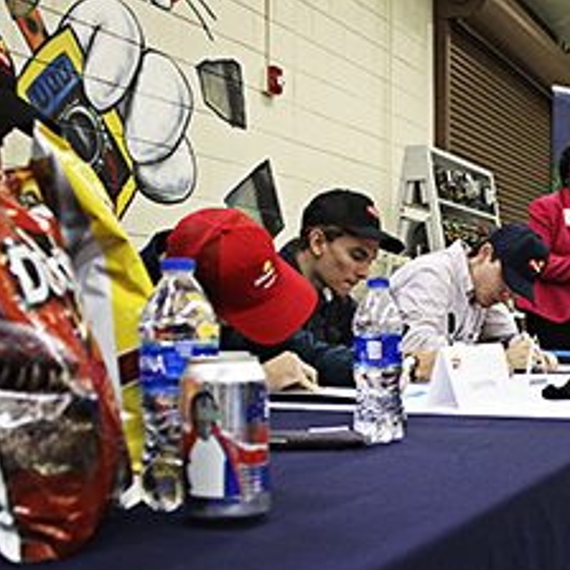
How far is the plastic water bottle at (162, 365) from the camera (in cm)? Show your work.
Edge pixels: (178, 258), (178, 509)
Actual size: about 21.2 cm
Apparent size = 509 - 258 = 251 px
Focal length: about 840 px
Depth = focal length * actual size / apparent size = 840 * 21.2 / 251 = 70.9 cm
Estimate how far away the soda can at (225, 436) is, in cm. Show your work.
Edge pixels: (224, 353), (226, 520)
Actual size: about 12.0 cm
Apparent size = sqrt((226 - 224)^2 + (520 - 353)^2) = 167 px
Depth = focal length * actual size / apparent size = 840 * 12.0 / 167 = 60.4 cm
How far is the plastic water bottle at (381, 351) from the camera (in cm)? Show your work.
Edge pixels: (378, 278), (378, 444)
Actual size: about 21.9 cm
Apparent size = 444 - 278 = 166 px
Depth = focal length * actual size / apparent size = 840 * 21.9 / 166 = 110.8 cm
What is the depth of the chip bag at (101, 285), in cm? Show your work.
Edge pixels: (32, 131), (140, 498)
Actual size: about 33.2 cm
Apparent size = sqrt((140 - 32)^2 + (498 - 131)^2) = 383 px
Depth = focal length * actual size / apparent size = 840 * 33.2 / 383 = 72.8 cm
